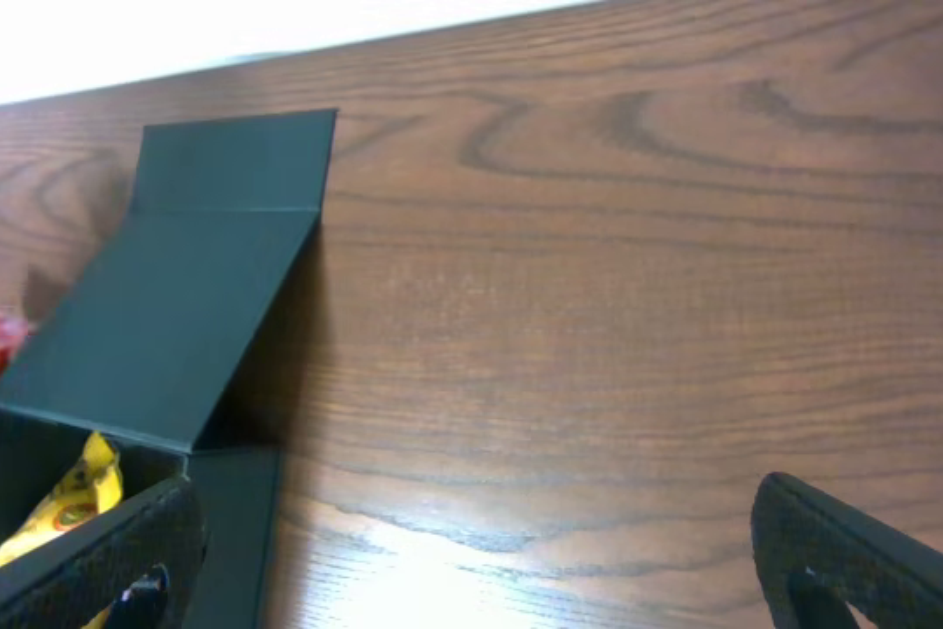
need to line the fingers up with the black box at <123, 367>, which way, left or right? Pretty sure it's left.
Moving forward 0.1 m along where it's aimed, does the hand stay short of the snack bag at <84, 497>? yep
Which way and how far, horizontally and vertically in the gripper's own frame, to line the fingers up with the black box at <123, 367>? It's 23 cm to the left and 12 cm down.
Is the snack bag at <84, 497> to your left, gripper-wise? yep
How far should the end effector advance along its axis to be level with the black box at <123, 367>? It's 25 cm.
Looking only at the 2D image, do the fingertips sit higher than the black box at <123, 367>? Nope.
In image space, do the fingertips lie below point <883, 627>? Nope.
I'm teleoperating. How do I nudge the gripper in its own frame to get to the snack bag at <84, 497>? The TCP reaches the snack bag at <84, 497> after a tool-frame translation of 28 cm to the left, 22 cm down and 24 cm forward.
